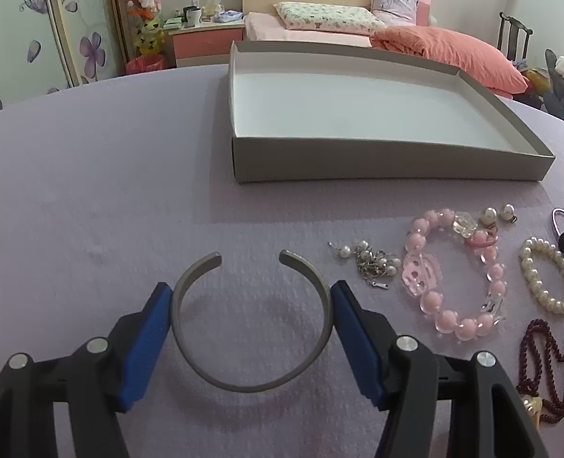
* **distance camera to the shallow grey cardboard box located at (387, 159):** 0.179 m.
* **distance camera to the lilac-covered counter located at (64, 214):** 0.157 m.
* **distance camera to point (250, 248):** 0.155 m.
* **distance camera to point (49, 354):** 0.103 m.
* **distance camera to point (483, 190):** 0.201 m.
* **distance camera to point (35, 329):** 0.109 m.
